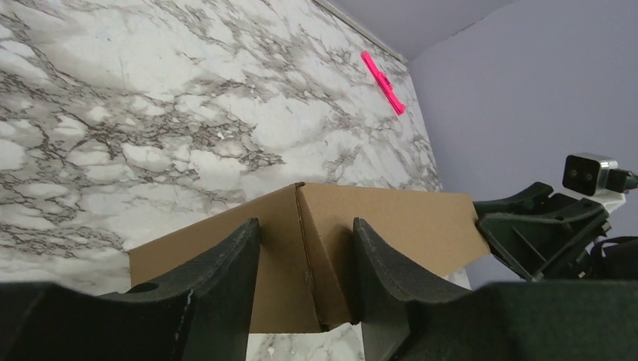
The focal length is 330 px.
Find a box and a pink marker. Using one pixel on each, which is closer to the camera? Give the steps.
Box: pixel (423, 221), depth ≈ 22.1 cm
Pink marker: pixel (381, 79), depth ≈ 70.2 cm
Comparison: 22.1 < 70.2
Closer to the camera: box
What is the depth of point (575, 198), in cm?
34.3
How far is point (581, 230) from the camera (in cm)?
31.7
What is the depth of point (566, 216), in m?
0.317
